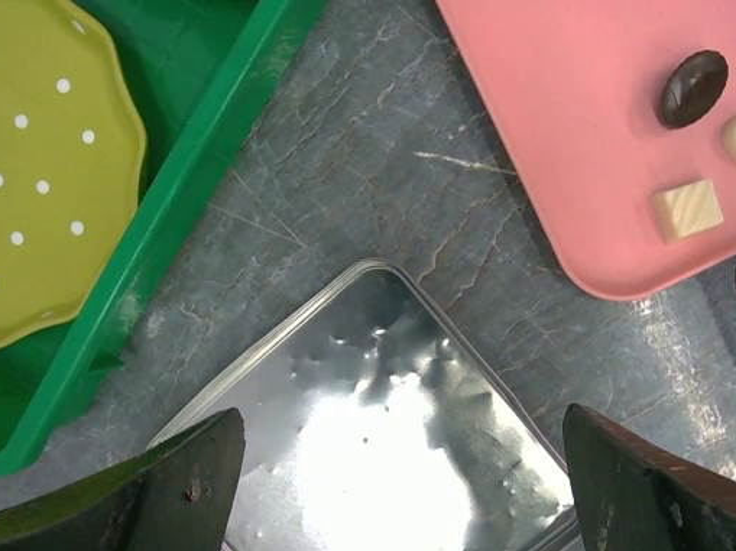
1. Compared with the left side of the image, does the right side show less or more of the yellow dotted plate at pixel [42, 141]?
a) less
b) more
a) less
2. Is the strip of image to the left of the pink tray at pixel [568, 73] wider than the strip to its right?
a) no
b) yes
b) yes
